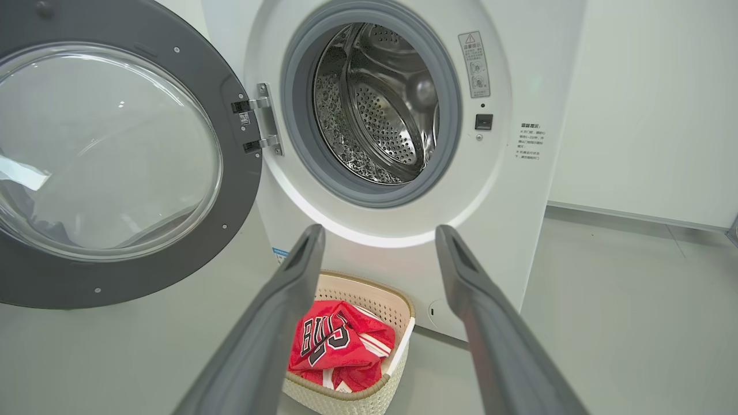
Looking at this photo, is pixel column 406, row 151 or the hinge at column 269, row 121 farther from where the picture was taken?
pixel column 406, row 151
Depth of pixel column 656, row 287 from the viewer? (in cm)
approximately 63.2 cm
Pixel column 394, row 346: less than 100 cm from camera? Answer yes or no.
yes
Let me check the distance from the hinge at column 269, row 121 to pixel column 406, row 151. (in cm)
approximately 39.9 cm
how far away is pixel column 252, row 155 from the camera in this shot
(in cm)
approximately 49.0 cm
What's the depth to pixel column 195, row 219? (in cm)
approximately 43.5 cm
